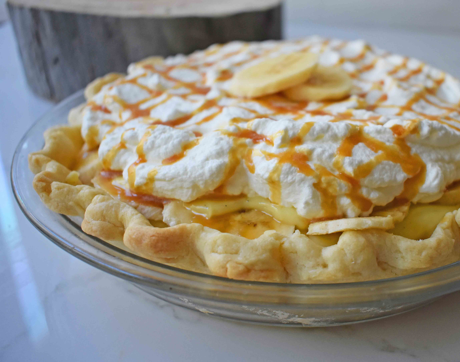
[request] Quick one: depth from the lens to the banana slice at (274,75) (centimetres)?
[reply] The depth is 28.4 cm.
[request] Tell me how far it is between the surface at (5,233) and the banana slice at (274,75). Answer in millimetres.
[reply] Approximately 138 mm.
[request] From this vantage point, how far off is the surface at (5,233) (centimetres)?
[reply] Roughly 29.6 cm from the viewpoint.
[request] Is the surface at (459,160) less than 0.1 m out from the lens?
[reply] No.
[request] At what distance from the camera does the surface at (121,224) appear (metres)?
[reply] About 0.238 m.
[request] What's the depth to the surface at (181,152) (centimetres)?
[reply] The depth is 24.8 cm.
